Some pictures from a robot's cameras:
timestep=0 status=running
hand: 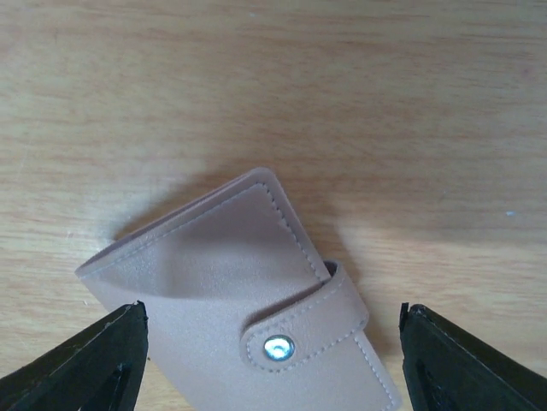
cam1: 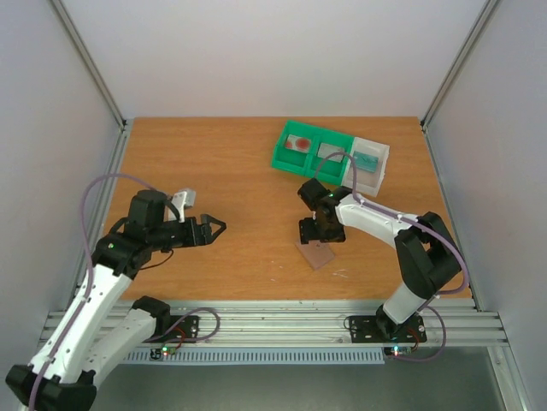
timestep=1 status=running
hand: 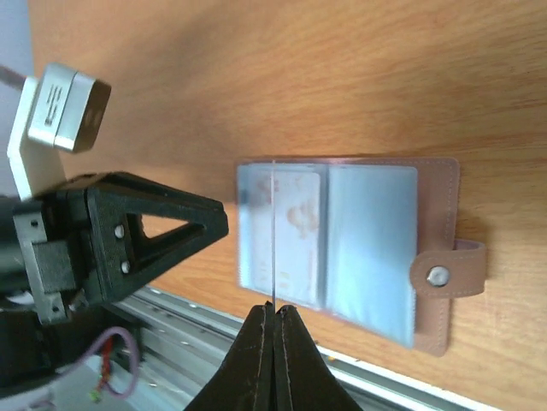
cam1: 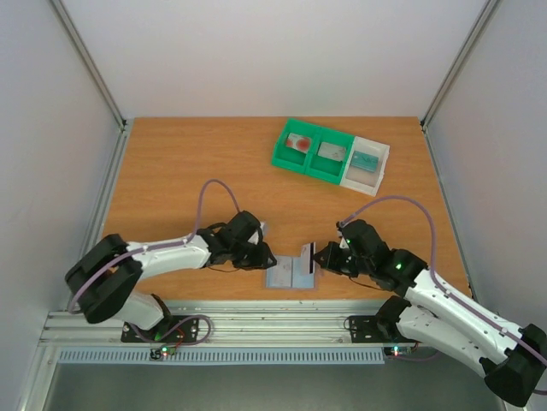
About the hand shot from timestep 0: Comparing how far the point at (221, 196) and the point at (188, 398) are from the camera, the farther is the point at (188, 398).
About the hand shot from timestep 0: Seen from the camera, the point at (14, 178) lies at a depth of 0.120 meters.
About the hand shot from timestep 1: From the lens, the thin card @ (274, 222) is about 0.233 meters away.
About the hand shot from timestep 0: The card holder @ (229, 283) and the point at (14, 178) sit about 0.089 meters from each other.
